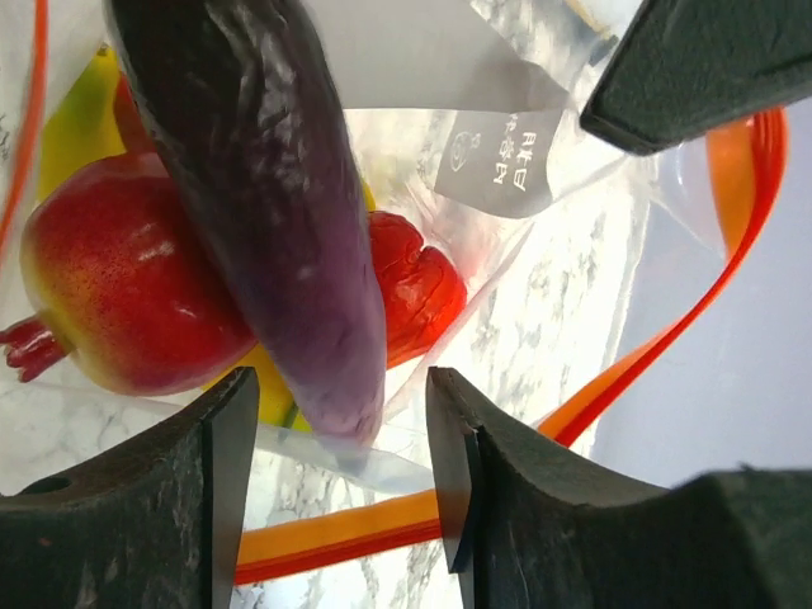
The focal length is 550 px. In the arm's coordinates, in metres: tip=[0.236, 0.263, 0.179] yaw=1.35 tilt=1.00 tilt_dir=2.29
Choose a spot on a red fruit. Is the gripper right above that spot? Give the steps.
Red fruit: pixel (124, 284)
Where the gripper would land: (344, 376)
Offset right in the picture ~ -0.047 m
Offset up in the picture ~ 0.026 m
Picture right, in the arm's axes = (cos(yaw), sin(yaw)) = (cos(1.35), sin(1.35)) = (0.219, 0.976)
Picture up, in the arm's axes = (-sin(yaw), cos(yaw)) = (-0.976, 0.219)
Move = offset right * picture right + offset up * picture up = -0.047 * (0.219, 0.976) + 0.026 * (-0.976, 0.219) = (-0.036, -0.040) m
New position = tip + move = (0.236, 0.263) + (-0.036, -0.040) = (0.200, 0.223) m
Distance to move = sqrt((-0.036)**2 + (-0.040)**2) = 0.054 m
Lined up (within 0.02 m)? 0.054 >= 0.02, so no
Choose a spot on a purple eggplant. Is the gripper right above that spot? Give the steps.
Purple eggplant: pixel (225, 66)
Where the gripper would land: (344, 376)
Offset right in the picture ~ -0.046 m
Offset up in the picture ~ 0.067 m
Picture right, in the arm's axes = (cos(yaw), sin(yaw)) = (cos(1.35), sin(1.35)) = (0.219, 0.976)
Picture up, in the arm's axes = (-sin(yaw), cos(yaw)) = (-0.976, 0.219)
Move = offset right * picture right + offset up * picture up = -0.046 * (0.219, 0.976) + 0.067 * (-0.976, 0.219) = (-0.075, -0.030) m
New position = tip + move = (0.236, 0.263) + (-0.075, -0.030) = (0.161, 0.233) m
Distance to move = sqrt((-0.075)**2 + (-0.030)**2) = 0.081 m
Lined up (within 0.02 m)? 0.081 >= 0.02, so no
